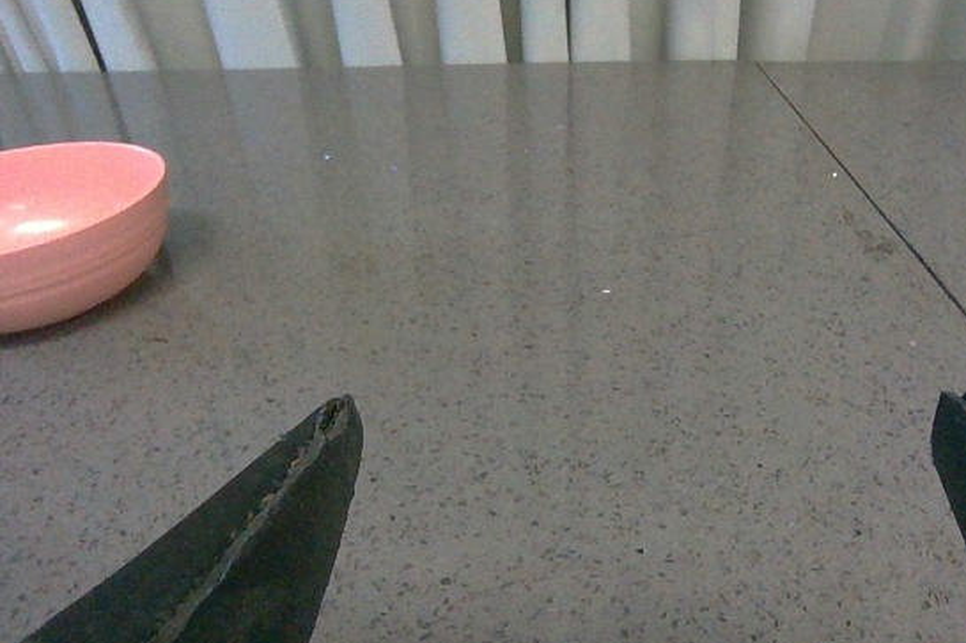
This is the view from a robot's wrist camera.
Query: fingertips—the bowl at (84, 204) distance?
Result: 40cm
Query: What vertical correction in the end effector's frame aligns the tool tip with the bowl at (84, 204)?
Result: 10cm down
